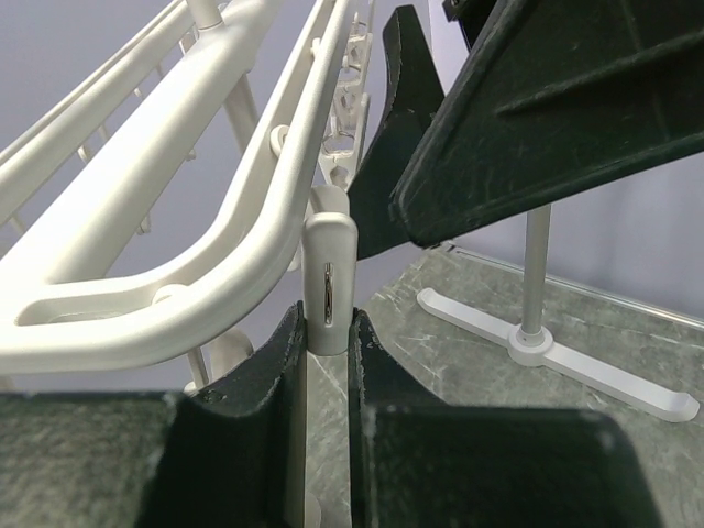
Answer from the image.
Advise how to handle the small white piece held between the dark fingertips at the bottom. Grip it gently but firmly by its sides, and avoid bumping the white rails next to it.
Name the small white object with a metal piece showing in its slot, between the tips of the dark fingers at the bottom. A white plastic clip
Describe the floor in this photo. The floor is grey with a marbled, stone-like pattern.
